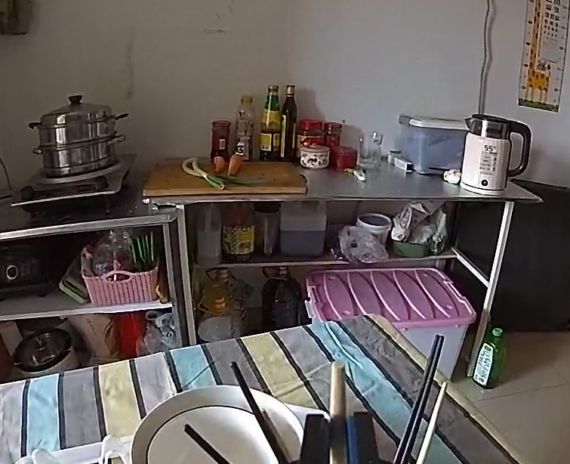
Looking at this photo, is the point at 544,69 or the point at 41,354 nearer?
the point at 41,354

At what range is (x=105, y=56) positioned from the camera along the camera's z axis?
57.18 inches

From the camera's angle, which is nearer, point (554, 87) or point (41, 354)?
point (41, 354)

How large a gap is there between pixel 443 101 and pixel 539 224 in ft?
2.11

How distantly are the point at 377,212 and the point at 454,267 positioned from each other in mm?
374

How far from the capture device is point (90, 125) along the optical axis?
1241mm

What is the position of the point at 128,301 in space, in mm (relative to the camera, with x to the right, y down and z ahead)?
(-450, 185, 1271)

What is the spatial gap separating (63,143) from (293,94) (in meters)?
0.78

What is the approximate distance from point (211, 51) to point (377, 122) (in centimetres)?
64.5

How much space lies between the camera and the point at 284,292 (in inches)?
66.77

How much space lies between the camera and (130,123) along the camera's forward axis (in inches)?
60.70

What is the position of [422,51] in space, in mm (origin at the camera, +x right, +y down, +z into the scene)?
(489, -692, 1597)

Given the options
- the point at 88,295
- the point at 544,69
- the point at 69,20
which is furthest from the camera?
the point at 544,69

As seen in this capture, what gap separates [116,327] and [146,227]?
48.7 centimetres

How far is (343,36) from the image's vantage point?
5.084 feet

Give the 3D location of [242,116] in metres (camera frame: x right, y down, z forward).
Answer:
(-0.149, -0.399, 1.571)

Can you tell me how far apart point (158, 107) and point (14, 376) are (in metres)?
1.05

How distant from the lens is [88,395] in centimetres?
52.1

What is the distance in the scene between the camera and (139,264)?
4.158ft

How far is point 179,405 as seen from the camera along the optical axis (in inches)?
16.18

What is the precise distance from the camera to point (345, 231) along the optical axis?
1.67 m

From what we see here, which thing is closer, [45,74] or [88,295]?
[88,295]

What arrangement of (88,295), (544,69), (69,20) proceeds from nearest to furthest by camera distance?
(88,295) < (69,20) < (544,69)
